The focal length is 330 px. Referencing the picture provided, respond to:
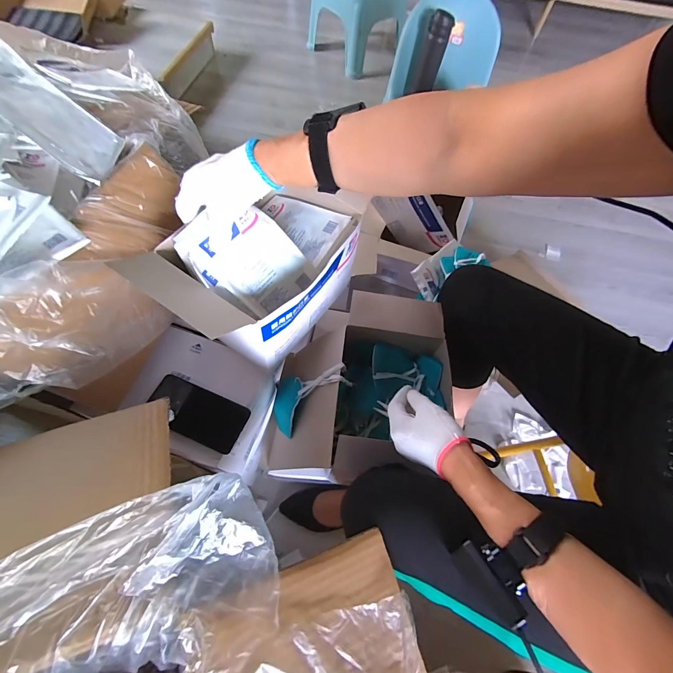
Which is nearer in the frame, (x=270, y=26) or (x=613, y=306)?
(x=613, y=306)

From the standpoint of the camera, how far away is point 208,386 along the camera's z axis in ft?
1.879

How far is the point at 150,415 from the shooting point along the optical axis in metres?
0.365

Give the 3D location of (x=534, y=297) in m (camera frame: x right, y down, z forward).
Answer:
(0.337, -0.066, 0.570)

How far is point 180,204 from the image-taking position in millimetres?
432

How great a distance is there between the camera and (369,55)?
1.997 m

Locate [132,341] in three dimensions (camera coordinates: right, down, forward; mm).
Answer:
(-310, 8, 508)

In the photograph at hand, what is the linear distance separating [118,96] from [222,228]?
405 mm

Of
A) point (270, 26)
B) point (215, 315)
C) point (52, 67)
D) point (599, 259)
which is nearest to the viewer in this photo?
point (215, 315)

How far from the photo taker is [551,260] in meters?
1.243

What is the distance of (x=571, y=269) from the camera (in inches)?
48.95

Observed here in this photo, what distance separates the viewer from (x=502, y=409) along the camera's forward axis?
3.119ft

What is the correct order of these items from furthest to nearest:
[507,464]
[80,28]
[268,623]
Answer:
[80,28] → [507,464] → [268,623]

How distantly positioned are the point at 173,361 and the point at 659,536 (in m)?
0.701

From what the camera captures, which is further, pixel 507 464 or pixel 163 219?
pixel 507 464

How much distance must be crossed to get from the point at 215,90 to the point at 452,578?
7.211 ft

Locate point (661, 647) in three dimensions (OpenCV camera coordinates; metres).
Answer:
(0.236, 0.227, 0.243)

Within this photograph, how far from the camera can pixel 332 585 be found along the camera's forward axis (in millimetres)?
310

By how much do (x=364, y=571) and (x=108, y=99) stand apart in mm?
814

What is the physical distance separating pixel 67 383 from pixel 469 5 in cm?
145.4

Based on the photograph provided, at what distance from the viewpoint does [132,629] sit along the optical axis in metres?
0.258

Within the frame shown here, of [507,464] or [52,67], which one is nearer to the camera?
[52,67]

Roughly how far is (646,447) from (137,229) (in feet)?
2.575
